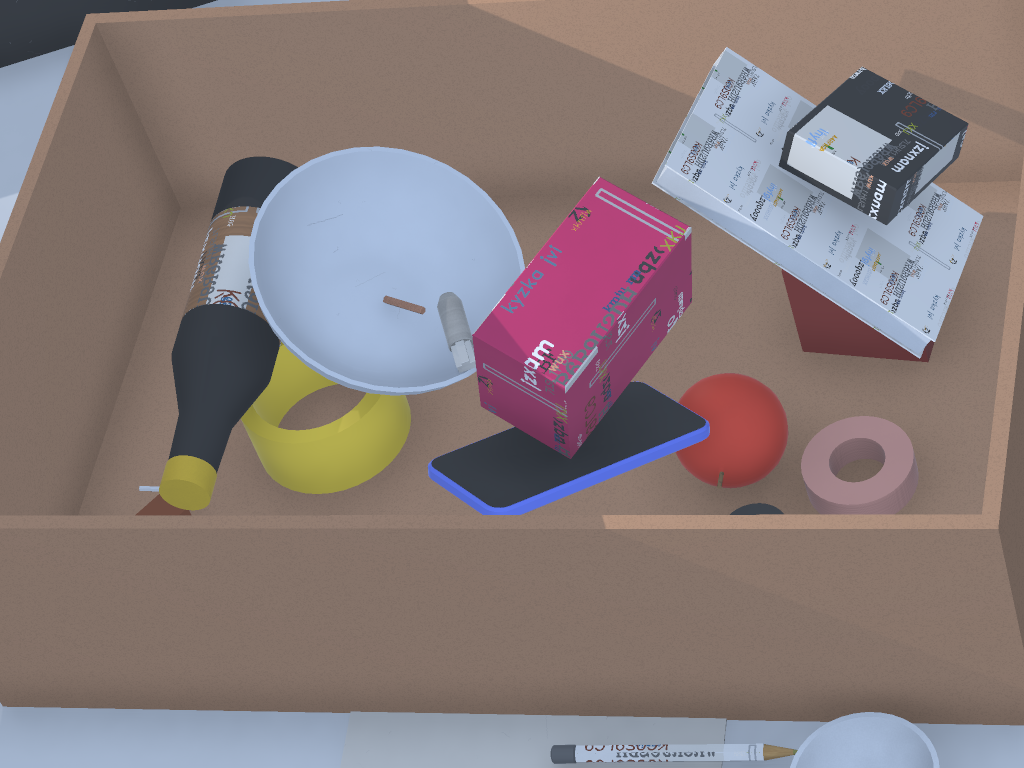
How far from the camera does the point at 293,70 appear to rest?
1985 millimetres

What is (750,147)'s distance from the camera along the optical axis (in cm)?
179.4

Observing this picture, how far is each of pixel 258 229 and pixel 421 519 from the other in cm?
26.0

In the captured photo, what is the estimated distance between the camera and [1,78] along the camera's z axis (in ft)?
7.353

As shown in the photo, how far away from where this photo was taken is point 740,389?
1.803 metres

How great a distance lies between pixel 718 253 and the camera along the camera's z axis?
1.963m

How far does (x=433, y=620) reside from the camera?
1.719 metres

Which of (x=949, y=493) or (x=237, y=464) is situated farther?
(x=237, y=464)

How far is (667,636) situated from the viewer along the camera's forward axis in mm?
1690

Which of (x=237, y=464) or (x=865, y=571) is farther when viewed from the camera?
(x=237, y=464)

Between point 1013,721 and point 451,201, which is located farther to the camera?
point 451,201

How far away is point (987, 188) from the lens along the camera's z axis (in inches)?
76.55

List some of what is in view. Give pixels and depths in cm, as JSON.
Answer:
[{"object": "pencil", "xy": [667, 753], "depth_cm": 172.4}]

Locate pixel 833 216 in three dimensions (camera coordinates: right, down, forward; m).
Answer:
(0.179, -0.093, 1.791)

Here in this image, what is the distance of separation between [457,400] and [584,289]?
0.238 meters

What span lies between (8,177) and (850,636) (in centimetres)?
77.3

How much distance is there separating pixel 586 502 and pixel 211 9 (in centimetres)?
38.8

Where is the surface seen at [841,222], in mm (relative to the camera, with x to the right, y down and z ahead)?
(183, -90, 1791)
